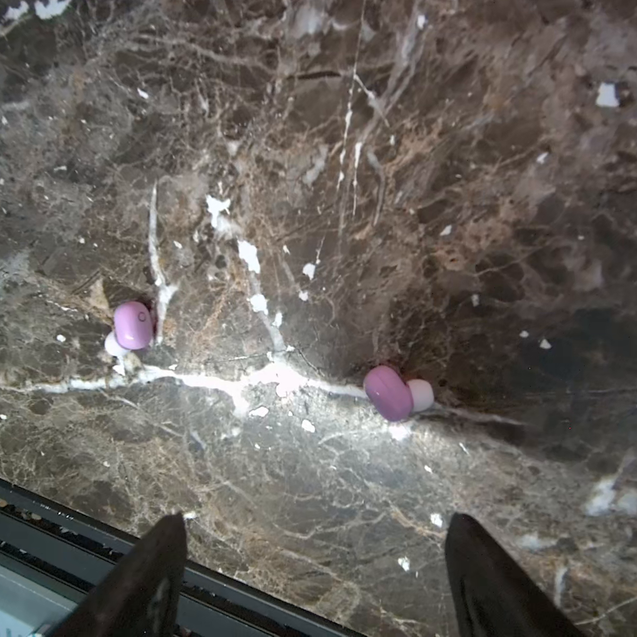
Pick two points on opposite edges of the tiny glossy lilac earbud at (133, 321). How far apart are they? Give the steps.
True size: about 2.2 cm
Edge pixels: (132, 301), (135, 349)
Size in the image = sqrt((135 - 132)^2 + (349 - 301)^2) = 48 px
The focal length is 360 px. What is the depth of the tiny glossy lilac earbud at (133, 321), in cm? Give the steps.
Depth = focal length * true size / size in the image = 360 * 2.2 / 48 = 16.5 cm
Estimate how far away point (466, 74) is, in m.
0.13
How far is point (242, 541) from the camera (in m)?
0.19
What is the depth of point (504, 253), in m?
0.13
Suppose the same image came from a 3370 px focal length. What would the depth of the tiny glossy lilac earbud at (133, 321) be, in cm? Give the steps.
Depth = focal length * true size / size in the image = 3370 * 2.2 / 48 = 154.5 cm
